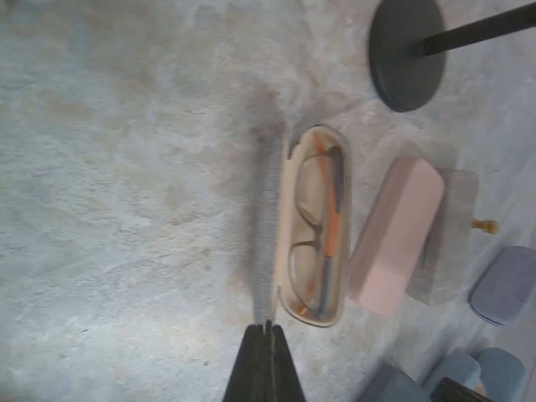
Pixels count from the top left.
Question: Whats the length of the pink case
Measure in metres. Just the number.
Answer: 0.156

